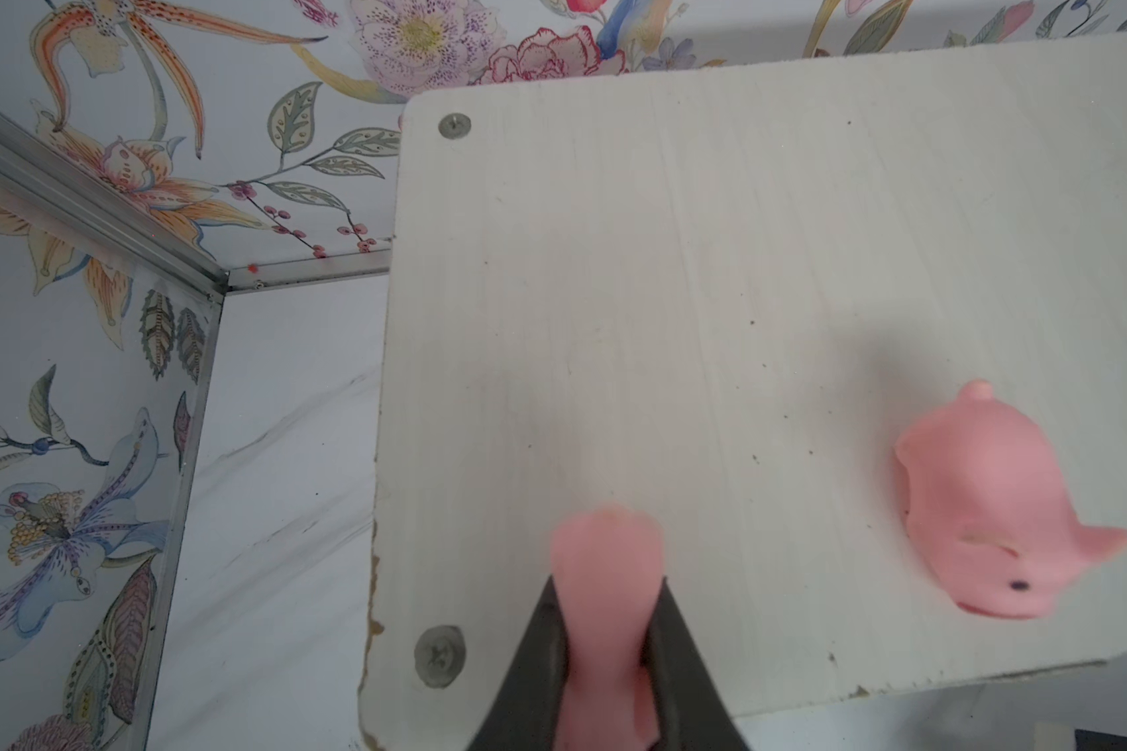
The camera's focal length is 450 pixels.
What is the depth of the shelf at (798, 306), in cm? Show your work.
Physical size ≈ 20.0 cm
Endpoints: (778, 62), (831, 703)
Size in pixels = √((831 - 778)² + (703 - 62)²) = 643 px
Distance = focal length × physical size / size in pixels = 450 × 20.0 / 643 = 14.0 cm
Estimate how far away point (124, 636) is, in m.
0.431
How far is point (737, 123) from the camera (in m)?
0.169
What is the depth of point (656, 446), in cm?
12.6
